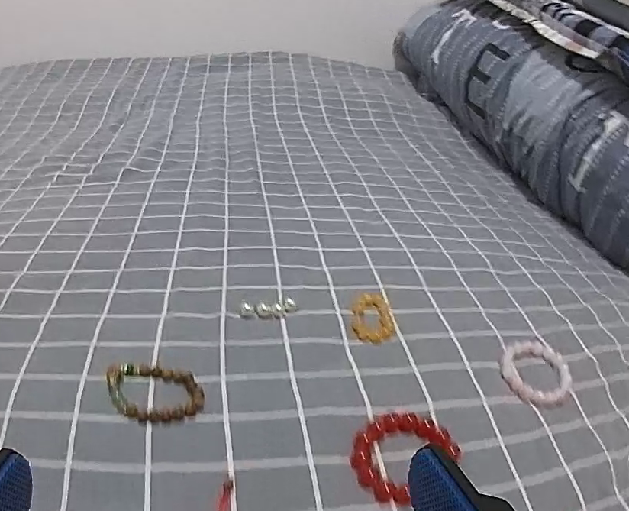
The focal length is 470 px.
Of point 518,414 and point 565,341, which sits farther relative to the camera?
point 565,341

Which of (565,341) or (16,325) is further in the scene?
(565,341)

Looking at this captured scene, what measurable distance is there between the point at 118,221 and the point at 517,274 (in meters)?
0.463

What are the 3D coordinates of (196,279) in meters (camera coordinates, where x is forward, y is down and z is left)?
(0.421, 0.021, 0.108)

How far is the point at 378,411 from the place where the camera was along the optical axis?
31.5cm

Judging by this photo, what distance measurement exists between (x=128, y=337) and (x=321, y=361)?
151 mm

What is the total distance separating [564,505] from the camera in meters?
0.265

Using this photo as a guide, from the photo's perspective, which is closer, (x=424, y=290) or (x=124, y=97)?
(x=424, y=290)

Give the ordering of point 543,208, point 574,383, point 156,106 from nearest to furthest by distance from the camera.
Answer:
point 574,383, point 543,208, point 156,106

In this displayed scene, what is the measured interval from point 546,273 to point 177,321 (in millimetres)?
432

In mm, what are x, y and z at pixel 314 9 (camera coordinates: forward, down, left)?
(1100, -636, -27)

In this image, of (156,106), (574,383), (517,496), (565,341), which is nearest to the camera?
(517,496)

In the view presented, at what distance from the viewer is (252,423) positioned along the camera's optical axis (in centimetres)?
28.8

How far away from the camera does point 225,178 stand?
25.26 inches

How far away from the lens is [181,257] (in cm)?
45.2

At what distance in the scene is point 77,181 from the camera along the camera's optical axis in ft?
1.934

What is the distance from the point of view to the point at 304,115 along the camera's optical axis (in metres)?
0.907

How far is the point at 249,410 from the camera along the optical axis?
0.975 ft

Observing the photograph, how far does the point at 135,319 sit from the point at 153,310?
19 mm

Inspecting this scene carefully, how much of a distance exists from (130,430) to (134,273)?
7.39 inches

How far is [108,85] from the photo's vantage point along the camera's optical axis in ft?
3.048

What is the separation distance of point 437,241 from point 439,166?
291 mm

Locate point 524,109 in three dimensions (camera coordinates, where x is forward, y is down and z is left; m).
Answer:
(0.734, -0.259, -0.372)
